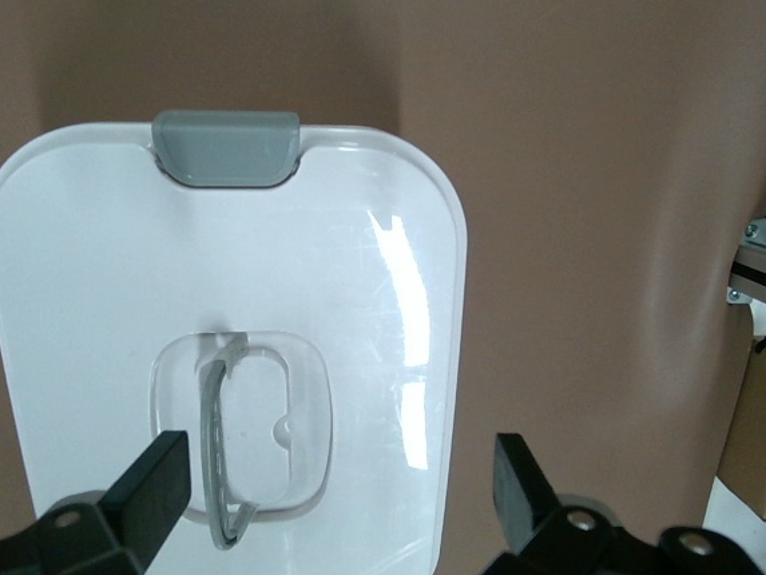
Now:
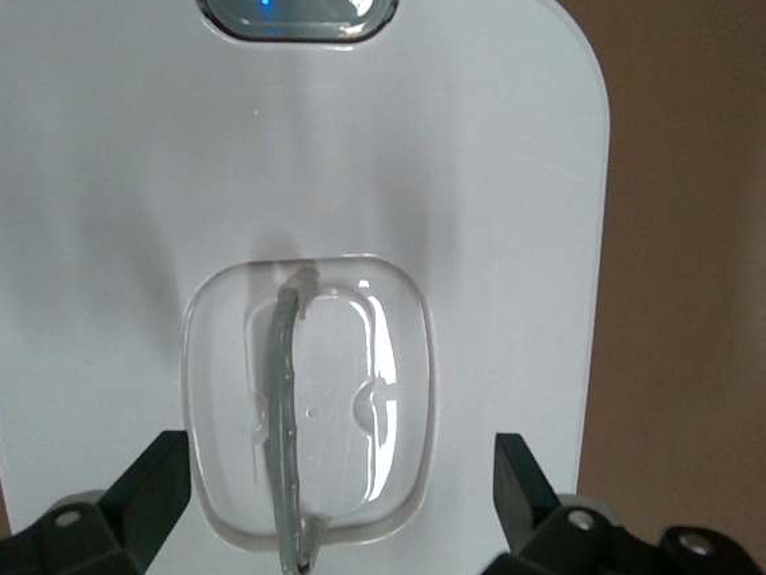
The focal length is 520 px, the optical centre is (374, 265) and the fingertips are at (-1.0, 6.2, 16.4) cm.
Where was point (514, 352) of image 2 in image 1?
[391, 397]
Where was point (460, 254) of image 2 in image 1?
[350, 331]
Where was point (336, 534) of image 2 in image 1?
[263, 515]
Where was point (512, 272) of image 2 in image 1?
[389, 343]
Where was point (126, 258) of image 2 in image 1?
[110, 329]
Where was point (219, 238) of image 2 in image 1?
[176, 317]
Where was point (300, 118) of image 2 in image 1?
[232, 239]
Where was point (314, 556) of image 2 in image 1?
[242, 531]
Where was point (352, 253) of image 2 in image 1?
[271, 328]
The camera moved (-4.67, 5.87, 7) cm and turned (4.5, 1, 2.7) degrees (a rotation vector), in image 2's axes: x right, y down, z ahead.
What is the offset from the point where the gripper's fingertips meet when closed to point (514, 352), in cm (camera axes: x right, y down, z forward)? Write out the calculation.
Same point in image 1: (391, 397)
Lens distortion: small
Corrected for the turn = (391, 397) rotated by (-4.5, -1, -2.7) degrees = (390, 441)
Disparity in x = 390 - 514 = -124 px
Pixels from centre = 390 - 374 = 16 px
Depth = (focal length * move right - pixels from centre * move ahead) / disparity = (520 * (-4.67) - 16 * 7) / (-124) = (-2428.4 - 112) / (-124) = -2540.4 / (-124) = 20.5 cm
Right of the camera = (x - centre x) * depth / focal length = (514 - 374) * 20.5 / 520 = 5.5 cm
Down from the camera = (y - centre y) * depth / focal length = (352 - 265) * 20.5 / 520 = 3.4 cm
Offset = (right, down, depth) - fingertips = (5.5, 3.4, 20.5) - (-1.0, 6.2, 16.4) = (6.5, -2.8, 4.1) cm
Between the fingers? no
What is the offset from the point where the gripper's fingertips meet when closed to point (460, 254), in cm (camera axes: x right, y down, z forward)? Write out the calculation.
Same point in image 1: (350, 331)
Lens distortion: small
Corrected for the turn = (350, 331) rotated by (-4.5, -1, -2.7) degrees = (345, 374)
Disparity in y = 374 - 254 = 120 px
Pixels from centre = 374 - 265 = 109 px
Depth = (focal length * move down - pixels from centre * move ahead) / disparity = (520 * 5.87 - 109 * 7) / 120 = (3052.4 - 763) / 120 = 2289.4 / 120 = 19.1 cm
Right of the camera = (x - centre x) * depth / focal length = (460 - 374) * 19.1 / 520 = 3.2 cm
Down from the camera = (y - centre y) * depth / focal length = (254 - 265) * 19.1 / 520 = -0.4 cm
Offset = (right, down, depth) - fingertips = (3.2, -0.4, 19.1) - (-1.0, 6.2, 16.4) = (4.2, -6.6, 2.7) cm
Between the fingers? no
